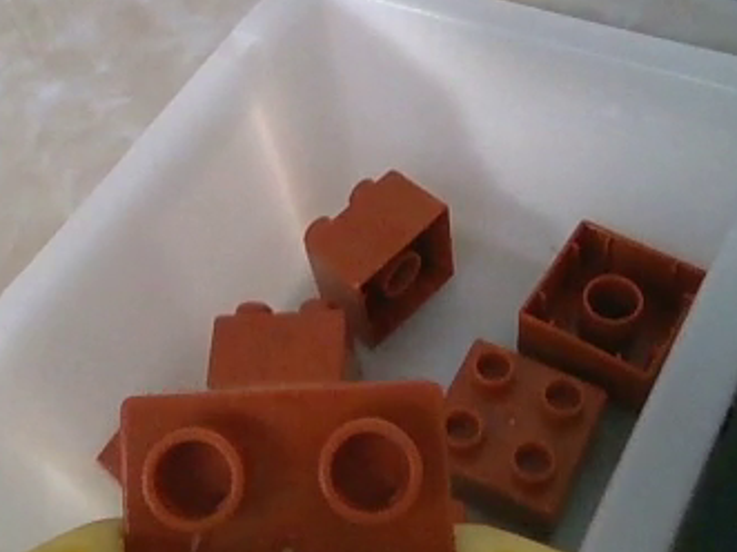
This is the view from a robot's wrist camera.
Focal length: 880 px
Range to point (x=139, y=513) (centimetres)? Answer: It's roughly 8.0 cm from the lens.
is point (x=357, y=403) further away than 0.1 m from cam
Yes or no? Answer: no
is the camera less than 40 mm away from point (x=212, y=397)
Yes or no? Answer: no
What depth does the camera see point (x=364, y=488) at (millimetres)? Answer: 81 mm.
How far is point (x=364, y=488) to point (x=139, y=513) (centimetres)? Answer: Looks like 2.1 cm.
